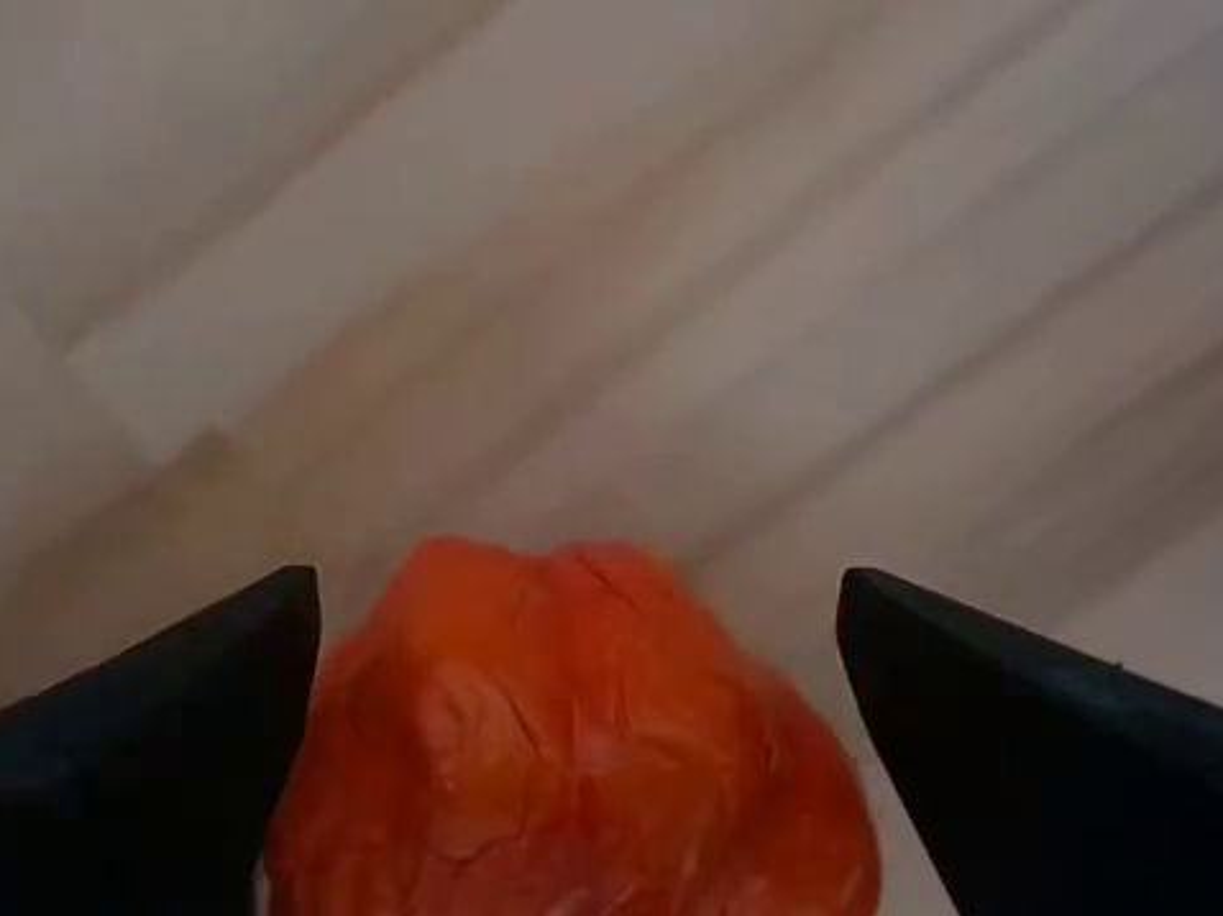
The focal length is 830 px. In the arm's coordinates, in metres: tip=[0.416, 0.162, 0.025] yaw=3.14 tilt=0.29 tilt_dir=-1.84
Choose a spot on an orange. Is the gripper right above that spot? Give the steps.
Orange: pixel (561, 730)
Where the gripper would land: (591, 612)
Offset right in the picture ~ -0.006 m
Offset up in the picture ~ -0.008 m
Picture right, in the arm's axes = (cos(yaw), sin(yaw)) = (cos(3.14), sin(3.14)) = (-1.000, 0.002)
Picture up, in the arm's axes = (-sin(yaw), cos(yaw)) = (-0.002, -1.000)
Move = offset right * picture right + offset up * picture up = -0.006 * (-1.000, 0.002) + (-0.008) * (-0.002, -1.000) = (0.006, 0.008) m
Goal = tip + move = (0.416, 0.162) + (0.006, 0.008) = (0.422, 0.170) m
Distance to move = sqrt(0.006**2 + 0.008**2) = 0.010 m
Lined up (within 0.02 m)? 0.010 < 0.02, so yes
